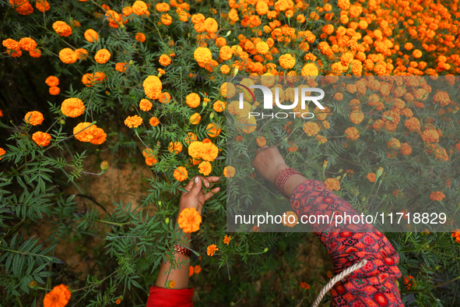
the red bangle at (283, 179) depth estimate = 61.3 centimetres.
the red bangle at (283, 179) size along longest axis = 6.0 centimetres.
